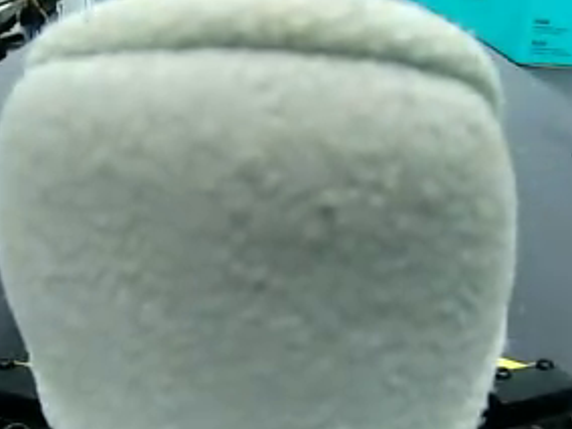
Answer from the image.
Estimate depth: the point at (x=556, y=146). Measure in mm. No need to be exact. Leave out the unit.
233
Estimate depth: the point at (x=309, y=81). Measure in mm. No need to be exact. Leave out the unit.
42
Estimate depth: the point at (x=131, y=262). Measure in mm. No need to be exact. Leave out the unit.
44
